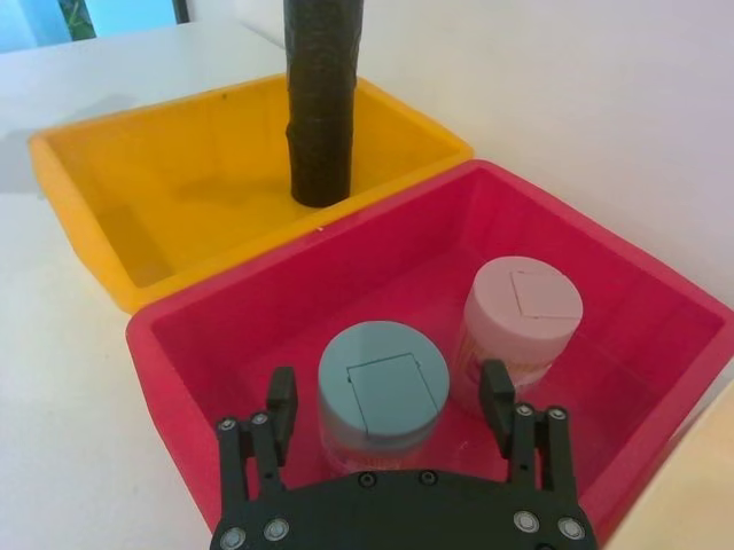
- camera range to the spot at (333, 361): 16.7 cm
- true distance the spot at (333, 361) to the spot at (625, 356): 19.4 cm
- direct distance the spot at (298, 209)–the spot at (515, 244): 16.4 cm
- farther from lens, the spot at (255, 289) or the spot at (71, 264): the spot at (71, 264)
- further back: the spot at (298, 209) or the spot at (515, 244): the spot at (298, 209)
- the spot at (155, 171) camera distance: 33.6 cm
